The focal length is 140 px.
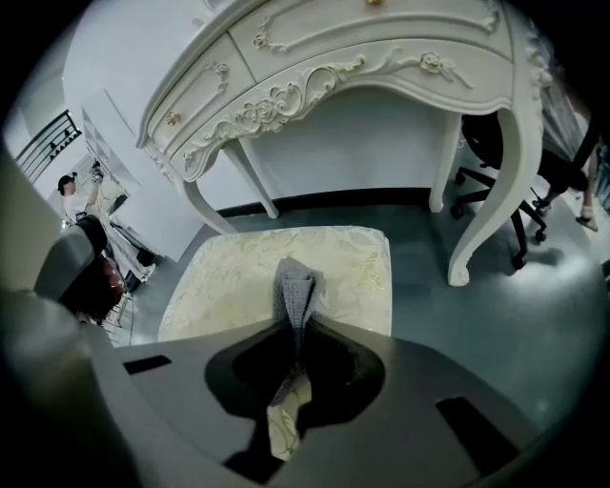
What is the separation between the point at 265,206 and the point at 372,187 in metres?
0.630

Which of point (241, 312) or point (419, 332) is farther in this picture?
point (419, 332)

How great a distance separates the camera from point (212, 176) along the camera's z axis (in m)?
0.917

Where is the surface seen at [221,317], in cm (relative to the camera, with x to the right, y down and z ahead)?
(-9.1, 8.1, 14.0)

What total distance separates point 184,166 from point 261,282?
41.0 centimetres

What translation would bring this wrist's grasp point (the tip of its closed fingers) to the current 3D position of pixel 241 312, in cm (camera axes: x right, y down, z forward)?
(-5.6, 1.6, 3.0)

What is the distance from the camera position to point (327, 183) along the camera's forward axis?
736 millimetres

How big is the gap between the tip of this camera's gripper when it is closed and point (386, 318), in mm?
74

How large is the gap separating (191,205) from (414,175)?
960 millimetres

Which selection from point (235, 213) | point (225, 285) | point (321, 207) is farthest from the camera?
point (235, 213)

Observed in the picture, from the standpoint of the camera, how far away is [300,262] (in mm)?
148

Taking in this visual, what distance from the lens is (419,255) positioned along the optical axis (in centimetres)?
49.4

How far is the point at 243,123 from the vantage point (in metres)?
0.211

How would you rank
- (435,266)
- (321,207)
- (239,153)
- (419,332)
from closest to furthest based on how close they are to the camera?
(419,332)
(435,266)
(239,153)
(321,207)

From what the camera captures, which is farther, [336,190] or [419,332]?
[336,190]

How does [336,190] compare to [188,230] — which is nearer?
[336,190]

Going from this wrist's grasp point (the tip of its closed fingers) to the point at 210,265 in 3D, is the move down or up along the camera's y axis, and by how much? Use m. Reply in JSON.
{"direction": "up", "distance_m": 0.023}

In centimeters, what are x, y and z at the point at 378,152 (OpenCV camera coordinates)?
(33.0, -40.5, 52.2)

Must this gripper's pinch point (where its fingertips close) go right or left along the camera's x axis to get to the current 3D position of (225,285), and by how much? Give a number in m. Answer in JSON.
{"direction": "left", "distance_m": 0.091}

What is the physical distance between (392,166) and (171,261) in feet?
6.864

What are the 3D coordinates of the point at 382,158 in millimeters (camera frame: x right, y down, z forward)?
(353, -387, 535)

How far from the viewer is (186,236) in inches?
49.91

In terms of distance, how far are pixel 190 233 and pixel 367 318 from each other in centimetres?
173.8

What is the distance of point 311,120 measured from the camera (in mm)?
497

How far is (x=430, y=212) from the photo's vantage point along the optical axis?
574mm

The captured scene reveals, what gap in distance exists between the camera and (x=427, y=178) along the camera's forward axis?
516 mm

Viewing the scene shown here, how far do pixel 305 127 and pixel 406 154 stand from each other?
453 mm
